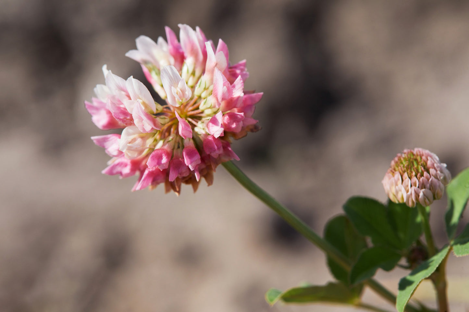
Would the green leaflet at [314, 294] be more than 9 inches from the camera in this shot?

no

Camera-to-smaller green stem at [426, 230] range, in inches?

3.4 inches

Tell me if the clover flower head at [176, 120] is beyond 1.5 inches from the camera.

yes

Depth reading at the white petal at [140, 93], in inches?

3.2 inches

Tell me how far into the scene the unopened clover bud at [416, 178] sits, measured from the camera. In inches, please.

3.2 inches

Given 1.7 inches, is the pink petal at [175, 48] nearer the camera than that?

no

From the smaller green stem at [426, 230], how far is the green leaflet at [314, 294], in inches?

0.8 inches

